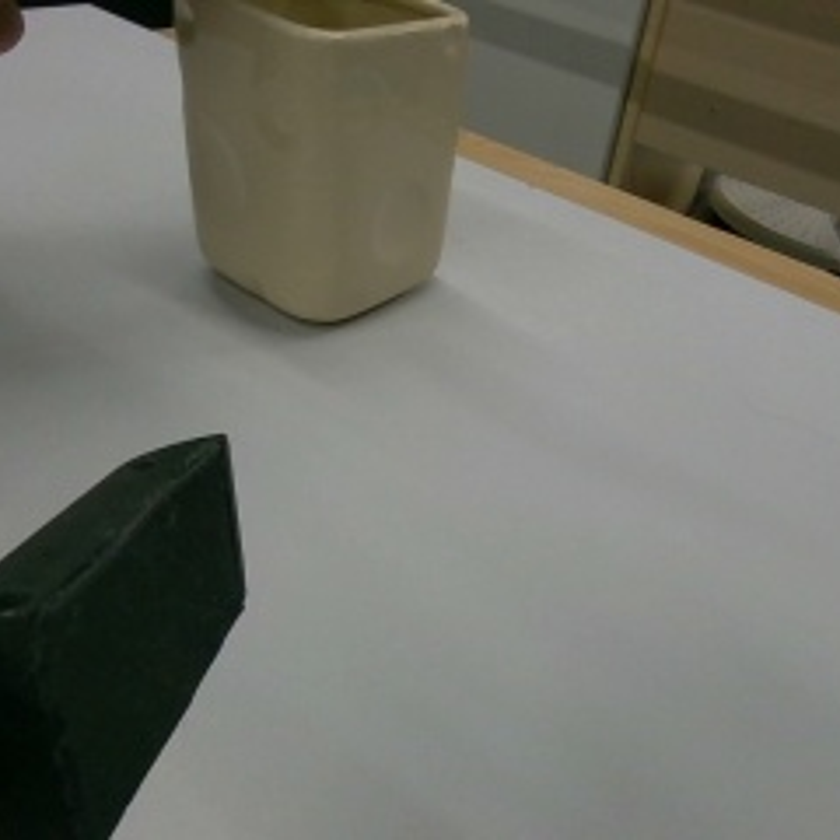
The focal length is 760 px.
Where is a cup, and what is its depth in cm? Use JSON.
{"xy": [323, 78], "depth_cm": 22.9}
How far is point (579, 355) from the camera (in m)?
0.307
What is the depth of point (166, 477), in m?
0.078
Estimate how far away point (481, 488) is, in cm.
24.0
